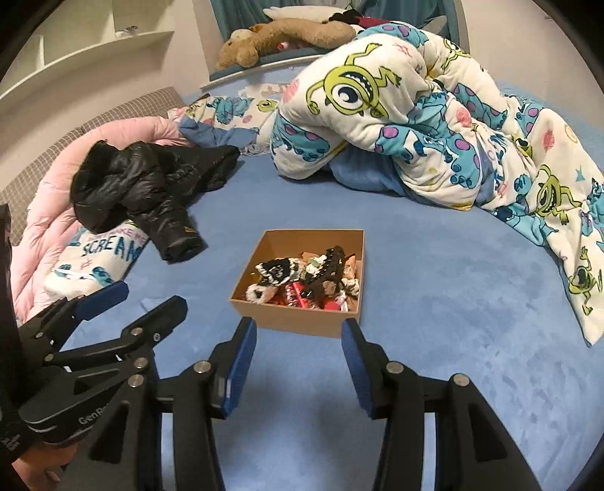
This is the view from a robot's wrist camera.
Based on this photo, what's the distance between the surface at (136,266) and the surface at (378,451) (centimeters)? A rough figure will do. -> approximately 76 cm
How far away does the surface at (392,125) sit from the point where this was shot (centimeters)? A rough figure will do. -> approximately 48 cm
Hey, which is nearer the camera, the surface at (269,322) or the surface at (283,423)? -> the surface at (283,423)
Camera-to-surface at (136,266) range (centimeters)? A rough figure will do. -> approximately 60 cm
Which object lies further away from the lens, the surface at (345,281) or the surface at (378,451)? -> the surface at (345,281)
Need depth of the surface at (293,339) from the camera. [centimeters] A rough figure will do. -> approximately 37 cm
